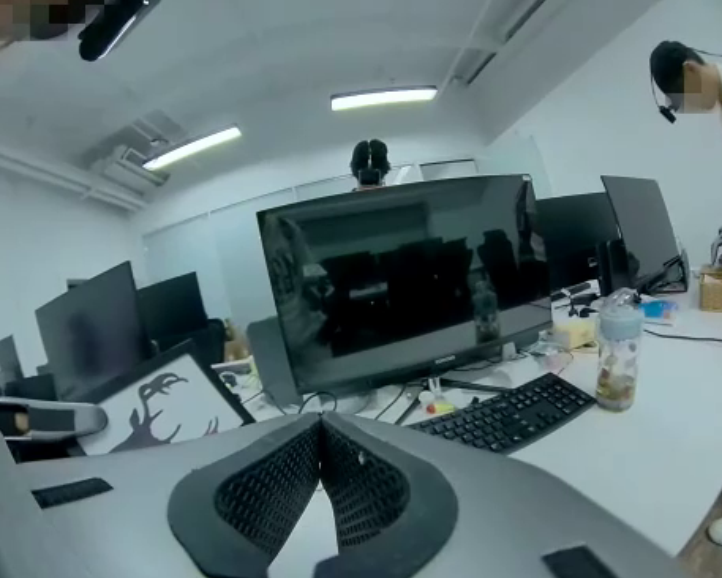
Q1. Is it the case that the point at 147,231 is closer to the camera than the point at 228,444?
A1. No.

Q2. Estimate how far from the lens the point at 225,215 is.
A2. About 2.83 m.

Q3. quick q: the point at 184,248 farther from cam than the point at 495,449?
A3. Yes.

Q4. camera to the point at 214,169 distance pls
A4. Roughly 2.78 m from the viewpoint.

